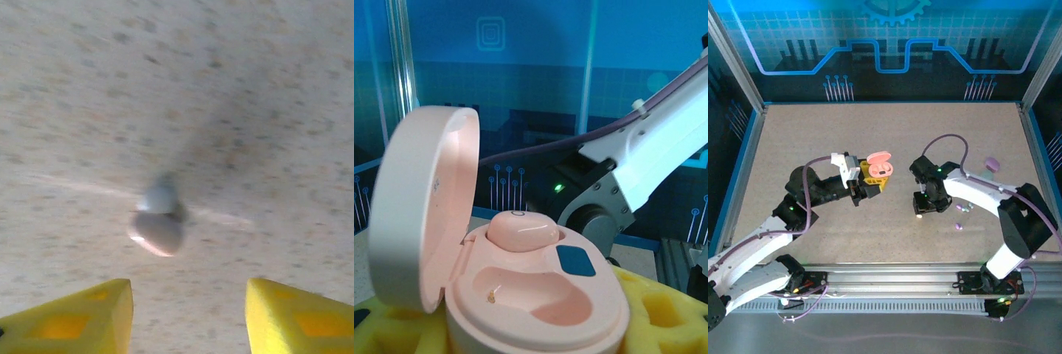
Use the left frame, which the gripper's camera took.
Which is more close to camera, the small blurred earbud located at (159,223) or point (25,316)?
point (25,316)

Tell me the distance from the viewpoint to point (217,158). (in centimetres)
11.5 centimetres

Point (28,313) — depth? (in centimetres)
7.0 centimetres

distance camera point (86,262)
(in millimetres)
142 millimetres

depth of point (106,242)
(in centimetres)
13.6 centimetres

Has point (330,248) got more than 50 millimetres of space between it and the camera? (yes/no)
yes

